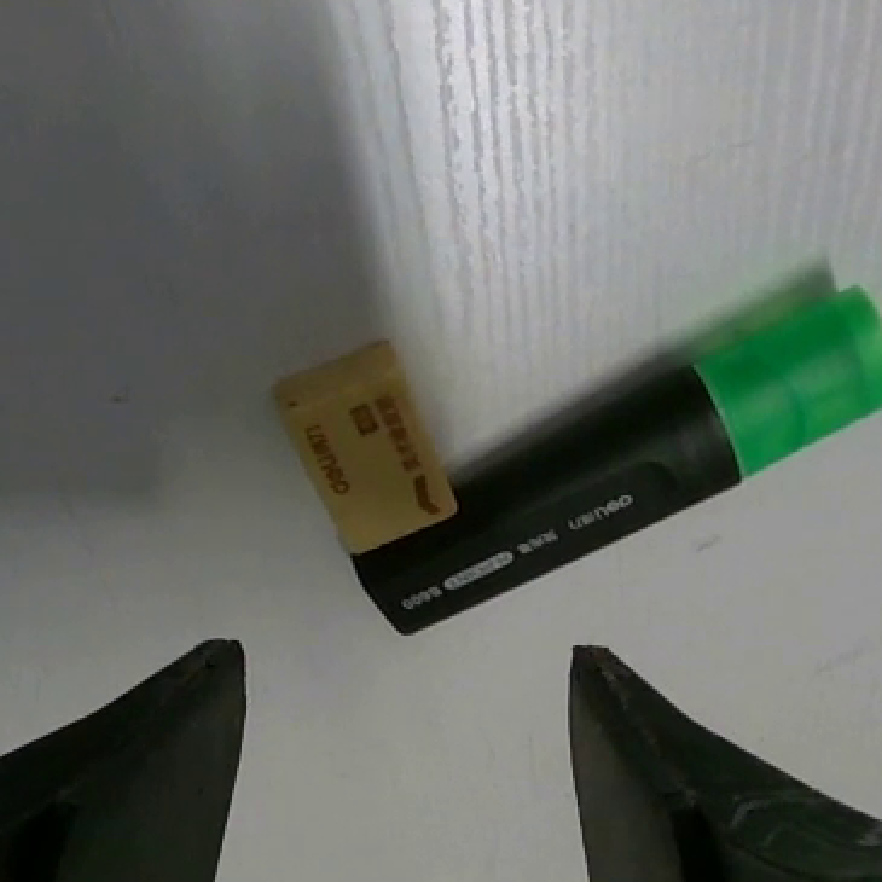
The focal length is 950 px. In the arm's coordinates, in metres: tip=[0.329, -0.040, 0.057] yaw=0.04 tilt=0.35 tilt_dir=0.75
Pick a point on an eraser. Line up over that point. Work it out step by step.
Eraser: pixel (361, 438)
Spot straight below the gripper: (360, 543)
Gap right in the picture ≈ 0.001 m
Gap up in the picture ≈ 0.022 m
Picture right, in the arm's axes = (cos(yaw), sin(yaw)) = (cos(0.04), sin(0.04)) = (0.999, 0.040)
Picture up, in the arm's axes = (-sin(yaw), cos(yaw)) = (-0.040, 0.999)
Move = gap right × picture right + gap up × picture up = 0.001 × (0.999, 0.040) + 0.022 × (-0.040, 0.999) = (0.000, 0.022) m
New position = tip + move = (0.329, -0.040) + (0.000, 0.022) = (0.329, -0.018) m
Length of the move = √(0.000² + 0.022²) = 0.022 m
Already lined up (within 0.02 m)? 0.022 ≥ 0.02, so no
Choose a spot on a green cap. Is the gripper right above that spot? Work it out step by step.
Green cap: pixel (796, 380)
Spot straight below the gripper: (360, 543)
Gap right in the picture ≈ 0.078 m
Gap up in the picture ≈ 0.026 m
Picture right, in the arm's axes = (cos(yaw), sin(yaw)) = (cos(0.04), sin(0.04)) = (0.999, 0.040)
Picture up, in the arm's axes = (-sin(yaw), cos(yaw)) = (-0.040, 0.999)
Move = gap right × picture right + gap up × picture up = 0.078 × (0.999, 0.040) + 0.026 × (-0.040, 0.999) = (0.077, 0.029) m
New position = tip + move = (0.329, -0.040) + (0.077, 0.029) = (0.406, -0.011) m
Length of the move = √(0.077² + 0.029²) = 0.082 m
Lined up (within 0.02 m)? 0.082 ≥ 0.02, so no
